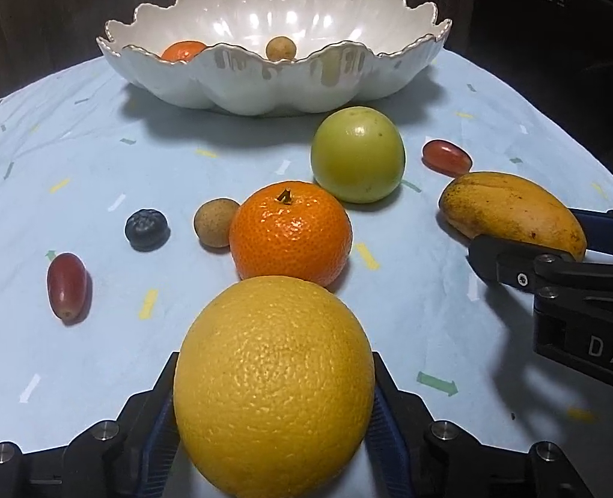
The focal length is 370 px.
Operator: Find the distance between the cloth at (8, 194) and the large yellow citrus at (273, 387). [cm] Tell me briefly.
Robot: 23.6 cm or so.
Operator: Depth check: which is nearer the camera, point (170, 56) or point (125, 246)? Tell me briefly.
Robot: The closer one is point (125, 246).
Operator: I need to know if the longan at (280, 48) is closer than 60 cm to the camera.
Robot: yes
Operator: Find the depth of the white scalloped bowl at (411, 74). [cm] Tell me briefly.
Robot: The camera is 21.9 cm from the white scalloped bowl at (411, 74).
Operator: Under 12 cm from the camera, the green apple at (358, 155)?
Robot: no
Operator: How far into the scene is the cloth at (8, 194), counting from the camera? [cm] Tell me briefly.
Robot: The depth is 18.9 cm.
Operator: Tell me the distance from the viewpoint to the blueberry at (146, 229). [cm] Tell me briefly.
Robot: Depth: 15.9 cm.
